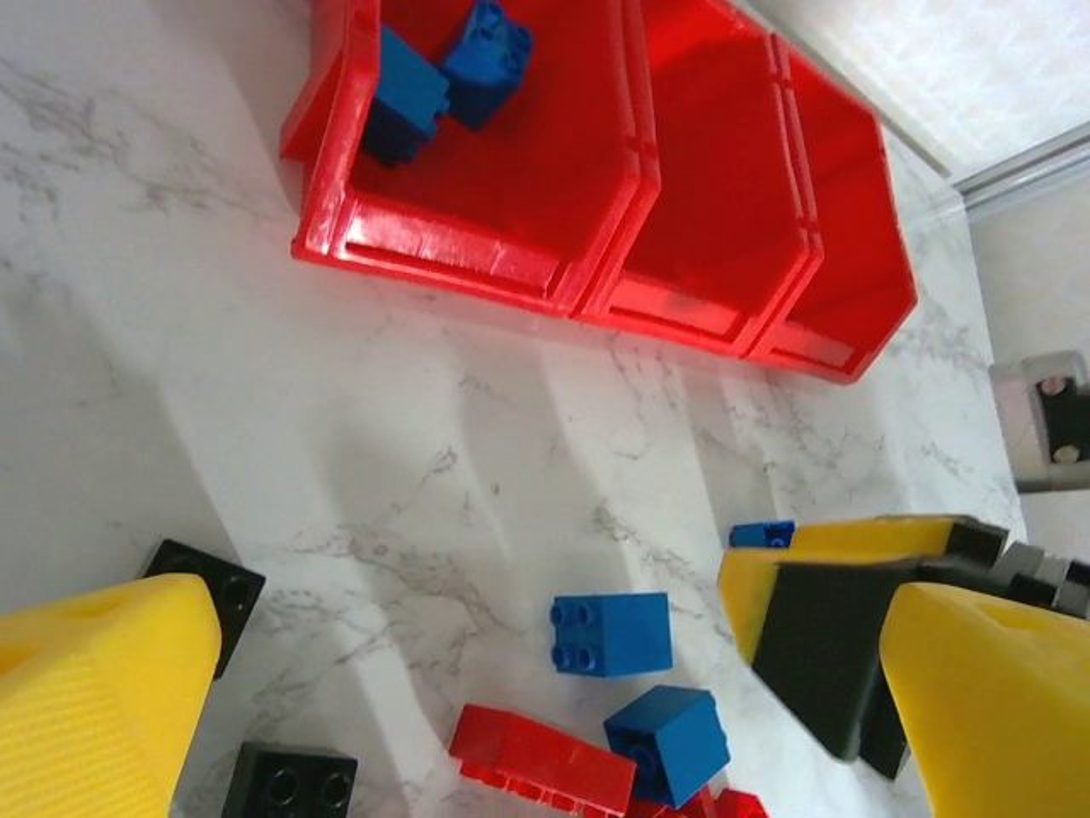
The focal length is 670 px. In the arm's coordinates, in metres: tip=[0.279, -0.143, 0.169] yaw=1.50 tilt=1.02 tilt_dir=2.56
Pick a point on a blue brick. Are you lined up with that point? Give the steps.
Blue brick: at (486, 63)
Where the gripper would land if lowered vertically: (260, 617)
Offset right in the image ~ 0.054 m
Offset up in the image ~ 0.229 m
Image right, in the arm's axes = (cos(yaw), sin(yaw)) = (cos(1.50), sin(1.50)) = (0.071, 0.997)
Image up, in the arm's axes = (-sin(yaw), cos(yaw)) = (-0.997, 0.071)
Move = offset right * image right + offset up * image up = 0.054 * (0.071, 0.997) + 0.229 * (-0.997, 0.071) = (-0.224, 0.070) m
Target = tip + move = (0.279, -0.143) + (-0.224, 0.070) = (0.055, -0.073) m
Distance to move = sqrt((-0.224)**2 + 0.070**2) = 0.235 m
Lined up (within 0.02 m)? 0.235 >= 0.02, so no
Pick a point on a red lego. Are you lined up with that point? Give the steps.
Red lego: at (513, 754)
Where the gripper would land if lowered vertically: (260, 617)
Offset right in the image ~ 0.086 m
Offset up in the image ~ -0.042 m
Image right, in the arm's axes = (cos(yaw), sin(yaw)) = (cos(1.50), sin(1.50)) = (0.071, 0.997)
Image up, in the arm's axes = (-sin(yaw), cos(yaw)) = (-0.997, 0.071)
Move = offset right * image right + offset up * image up = 0.086 * (0.071, 0.997) + (-0.042) * (-0.997, 0.071) = (0.048, 0.083) m
Target = tip + move = (0.279, -0.143) + (0.048, 0.083) = (0.327, -0.060) m
Distance to move = sqrt(0.048**2 + 0.083**2) = 0.096 m
Lined up (within 0.02 m)? 0.096 >= 0.02, so no
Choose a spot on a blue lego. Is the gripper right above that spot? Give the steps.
Blue lego: at (615, 634)
Where the gripper would land if lowered vertically: (260, 617)
Offset right in the image ~ 0.134 m
Offset up in the image ~ -0.004 m
Image right, in the arm's axes = (cos(yaw), sin(yaw)) = (cos(1.50), sin(1.50)) = (0.071, 0.997)
Image up, in the arm's axes = (-sin(yaw), cos(yaw)) = (-0.997, 0.071)
Move = offset right * image right + offset up * image up = 0.134 * (0.071, 0.997) + (-0.004) * (-0.997, 0.071) = (0.014, 0.133) m
Target = tip + move = (0.279, -0.143) + (0.014, 0.133) = (0.293, -0.010) m
Distance to move = sqrt(0.014**2 + 0.133**2) = 0.134 m
Lined up (within 0.02 m)? 0.134 >= 0.02, so no
